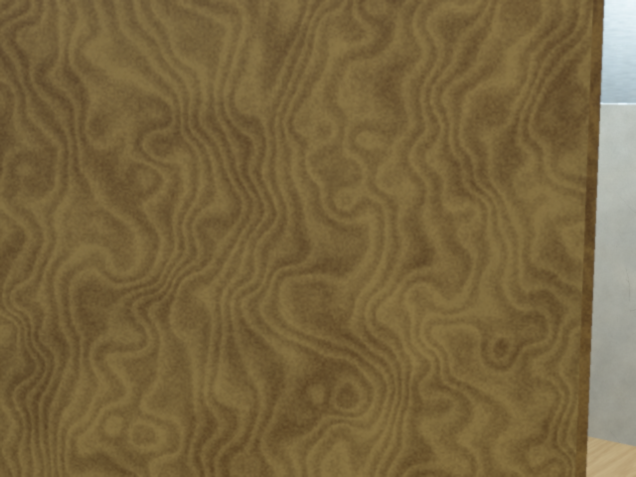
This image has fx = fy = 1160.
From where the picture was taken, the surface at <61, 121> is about 23.8 centimeters away.
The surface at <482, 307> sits 23.7 centimeters from the camera.
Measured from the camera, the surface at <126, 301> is 24.3 centimeters away.
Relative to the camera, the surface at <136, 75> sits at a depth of 23.6 centimeters.
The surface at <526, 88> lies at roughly 23.1 centimeters from the camera.
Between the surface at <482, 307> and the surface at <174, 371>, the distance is 6.6 centimeters.
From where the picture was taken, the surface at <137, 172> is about 23.9 centimeters away.
